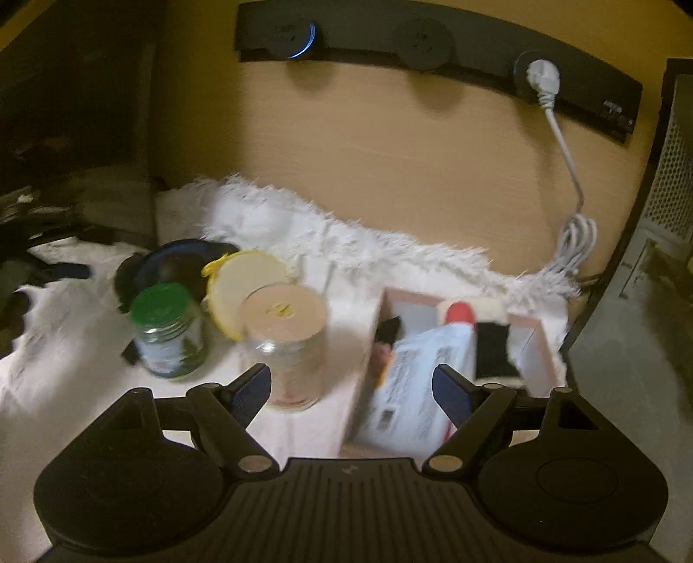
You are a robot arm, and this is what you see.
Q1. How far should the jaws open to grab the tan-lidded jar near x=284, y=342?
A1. 6.5 cm

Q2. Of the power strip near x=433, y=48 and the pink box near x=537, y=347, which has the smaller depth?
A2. the power strip

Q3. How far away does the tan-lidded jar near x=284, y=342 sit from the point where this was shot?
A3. 23.1 cm

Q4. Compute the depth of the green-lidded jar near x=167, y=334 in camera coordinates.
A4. 25.5 cm

